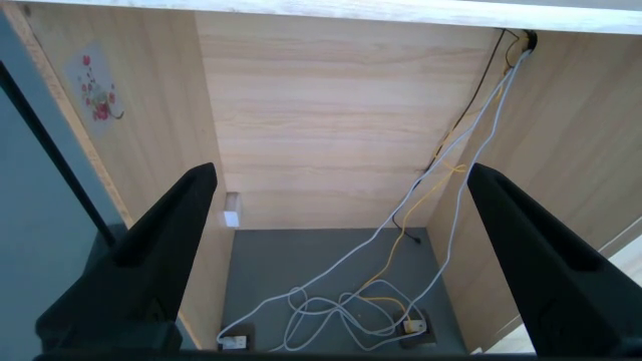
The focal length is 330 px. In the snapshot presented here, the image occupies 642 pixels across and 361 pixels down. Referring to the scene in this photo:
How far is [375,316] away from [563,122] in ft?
2.351

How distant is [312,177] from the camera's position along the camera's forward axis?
1045mm

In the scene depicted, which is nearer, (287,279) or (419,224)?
(287,279)

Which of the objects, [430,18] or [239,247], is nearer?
[430,18]

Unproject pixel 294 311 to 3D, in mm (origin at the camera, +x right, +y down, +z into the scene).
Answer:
(-84, 358, 1054)

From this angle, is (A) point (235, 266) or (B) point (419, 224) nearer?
(A) point (235, 266)

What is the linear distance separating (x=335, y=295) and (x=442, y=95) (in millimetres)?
667

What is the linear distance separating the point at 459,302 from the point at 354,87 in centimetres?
72.5

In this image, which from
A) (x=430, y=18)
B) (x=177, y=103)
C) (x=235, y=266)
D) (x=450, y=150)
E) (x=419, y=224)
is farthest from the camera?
(x=419, y=224)

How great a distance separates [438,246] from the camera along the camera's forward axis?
3.888 feet

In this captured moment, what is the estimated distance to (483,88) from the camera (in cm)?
85.5

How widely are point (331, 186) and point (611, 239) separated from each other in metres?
0.678

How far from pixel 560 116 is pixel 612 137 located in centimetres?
11.5

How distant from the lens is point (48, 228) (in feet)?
4.450

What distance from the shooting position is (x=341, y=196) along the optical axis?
111.7 centimetres

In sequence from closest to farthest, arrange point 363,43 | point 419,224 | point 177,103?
point 177,103, point 363,43, point 419,224

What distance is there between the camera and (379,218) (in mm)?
1219

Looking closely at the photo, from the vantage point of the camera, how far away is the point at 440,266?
45.98 inches

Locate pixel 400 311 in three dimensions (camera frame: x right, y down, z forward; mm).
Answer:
(245, 366, 1079)

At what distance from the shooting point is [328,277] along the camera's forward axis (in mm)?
1126

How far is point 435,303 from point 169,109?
95.7 centimetres

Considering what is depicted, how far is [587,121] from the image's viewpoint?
2.077ft

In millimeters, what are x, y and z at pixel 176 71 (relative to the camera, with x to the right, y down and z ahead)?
(-252, -212, 588)
